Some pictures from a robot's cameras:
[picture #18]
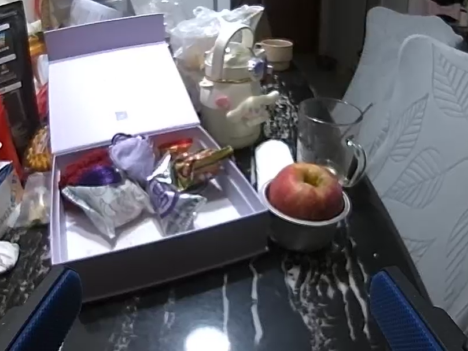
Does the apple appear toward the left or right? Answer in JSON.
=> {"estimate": "right"}
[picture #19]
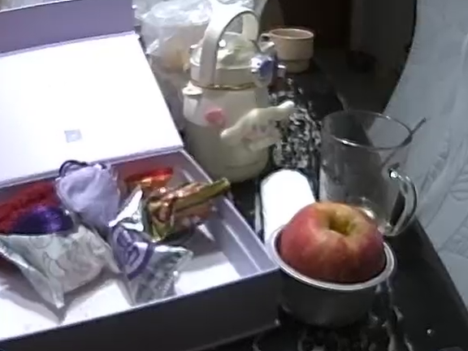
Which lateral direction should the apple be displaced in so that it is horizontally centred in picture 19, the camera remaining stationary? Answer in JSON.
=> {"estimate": "left"}
